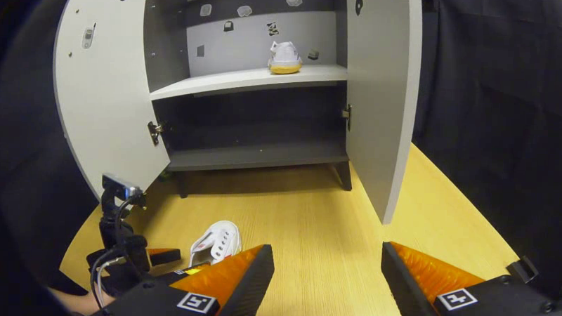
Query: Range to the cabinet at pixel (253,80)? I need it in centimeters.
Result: 41.7 centimeters
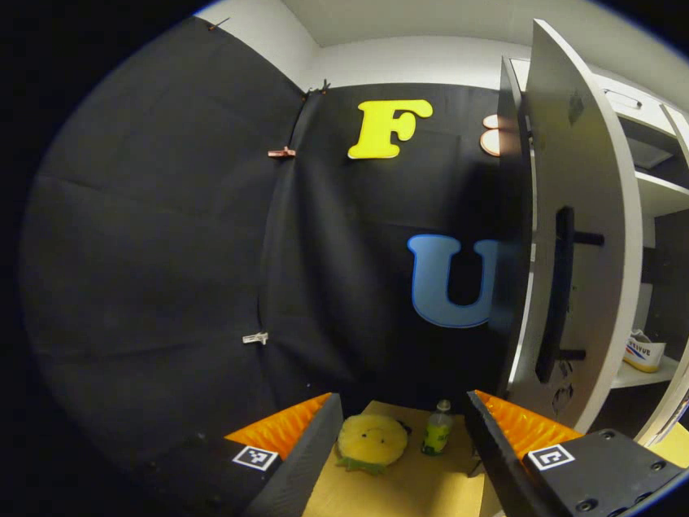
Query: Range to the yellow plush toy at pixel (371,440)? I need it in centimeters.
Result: 45.1 centimeters
